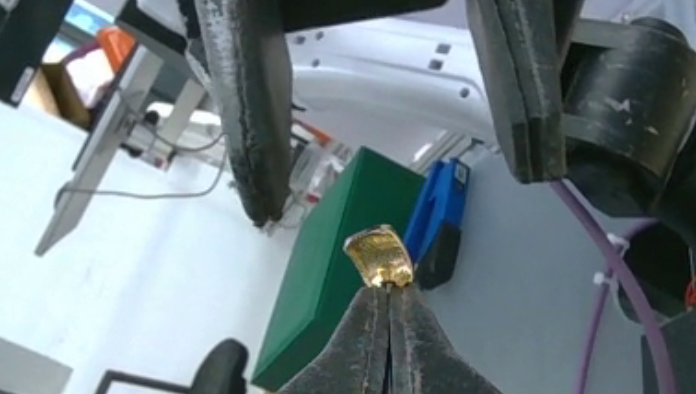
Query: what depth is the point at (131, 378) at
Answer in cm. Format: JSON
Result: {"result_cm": 266.2}
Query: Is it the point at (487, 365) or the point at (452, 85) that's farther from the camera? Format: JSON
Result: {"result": "point at (487, 365)"}
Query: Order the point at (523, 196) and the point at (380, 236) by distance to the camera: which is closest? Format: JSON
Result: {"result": "point at (380, 236)"}
